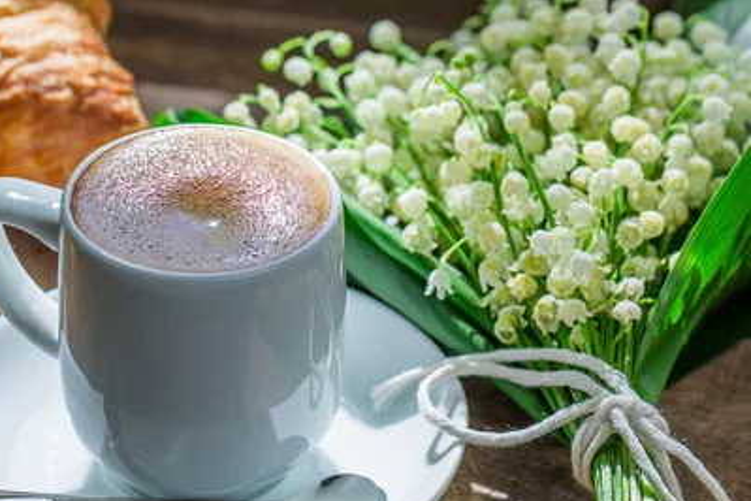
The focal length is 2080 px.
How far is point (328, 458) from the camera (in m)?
0.49
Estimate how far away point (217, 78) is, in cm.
66.0
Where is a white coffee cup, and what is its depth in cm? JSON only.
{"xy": [175, 343], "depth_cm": 43.9}
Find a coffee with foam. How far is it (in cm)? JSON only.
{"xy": [202, 200], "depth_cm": 45.6}
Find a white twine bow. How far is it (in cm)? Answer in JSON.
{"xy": [591, 436], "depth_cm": 47.6}
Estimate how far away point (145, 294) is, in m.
0.43
